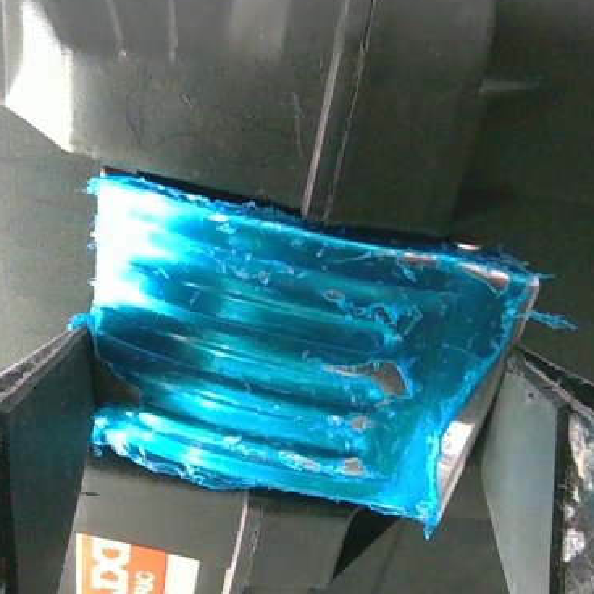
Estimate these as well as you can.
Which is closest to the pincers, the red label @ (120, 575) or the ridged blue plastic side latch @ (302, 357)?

ridged blue plastic side latch

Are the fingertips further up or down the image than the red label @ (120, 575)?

up

